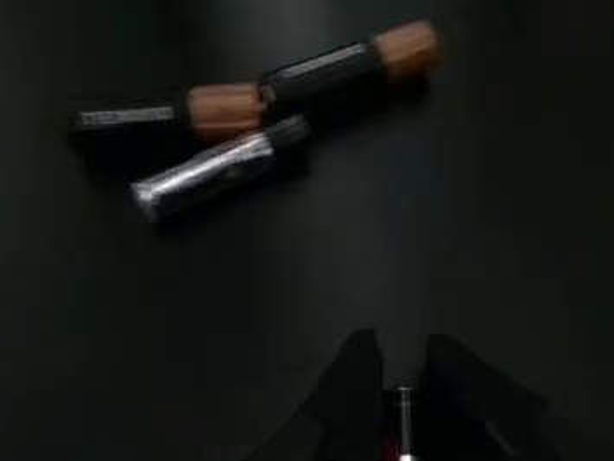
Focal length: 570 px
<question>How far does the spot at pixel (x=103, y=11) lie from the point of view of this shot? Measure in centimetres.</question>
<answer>Roughly 19.1 centimetres from the viewpoint.</answer>
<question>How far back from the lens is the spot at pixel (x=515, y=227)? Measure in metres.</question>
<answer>0.128 metres or so.</answer>
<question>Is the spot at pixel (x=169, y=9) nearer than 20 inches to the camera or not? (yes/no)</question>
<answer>Yes</answer>
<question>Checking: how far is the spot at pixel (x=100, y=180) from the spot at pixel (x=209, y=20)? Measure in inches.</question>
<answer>Straight line: 2.7 inches.</answer>
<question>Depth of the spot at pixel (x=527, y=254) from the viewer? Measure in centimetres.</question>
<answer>I'd estimate 12.3 centimetres.</answer>
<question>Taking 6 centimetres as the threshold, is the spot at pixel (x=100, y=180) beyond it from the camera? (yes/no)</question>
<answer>Yes</answer>
